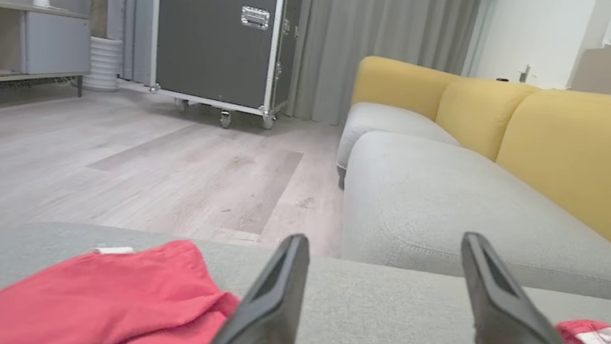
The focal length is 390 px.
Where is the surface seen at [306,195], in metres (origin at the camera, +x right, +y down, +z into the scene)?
(0.009, 0.104, 1.721)

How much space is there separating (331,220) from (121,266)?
1.235 m

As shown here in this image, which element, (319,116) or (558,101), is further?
(319,116)

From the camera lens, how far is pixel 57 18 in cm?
239.1

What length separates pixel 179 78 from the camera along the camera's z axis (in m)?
2.594

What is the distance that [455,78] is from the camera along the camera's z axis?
264.8 centimetres

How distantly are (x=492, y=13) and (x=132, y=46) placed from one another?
9.619 ft

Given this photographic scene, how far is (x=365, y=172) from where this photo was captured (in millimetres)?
1051

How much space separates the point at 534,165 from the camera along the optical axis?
1243mm

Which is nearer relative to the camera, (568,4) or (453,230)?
(453,230)

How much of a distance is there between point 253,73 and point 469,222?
2.081 metres

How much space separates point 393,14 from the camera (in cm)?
338.0

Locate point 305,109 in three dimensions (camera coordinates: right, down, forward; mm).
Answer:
(11, -551, 3626)

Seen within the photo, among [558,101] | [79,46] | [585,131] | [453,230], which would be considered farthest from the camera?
[79,46]

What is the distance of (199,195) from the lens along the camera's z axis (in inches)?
60.47

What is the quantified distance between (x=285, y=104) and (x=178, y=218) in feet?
6.991

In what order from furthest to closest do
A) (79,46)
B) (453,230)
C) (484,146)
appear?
(79,46) → (484,146) → (453,230)

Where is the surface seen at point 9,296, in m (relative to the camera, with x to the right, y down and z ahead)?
(-0.163, 0.070, 0.238)

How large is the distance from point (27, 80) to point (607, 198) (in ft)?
10.351

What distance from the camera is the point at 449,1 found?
3313 mm

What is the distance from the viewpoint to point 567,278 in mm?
592

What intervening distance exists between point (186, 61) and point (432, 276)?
2418 mm

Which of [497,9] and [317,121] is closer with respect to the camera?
[497,9]
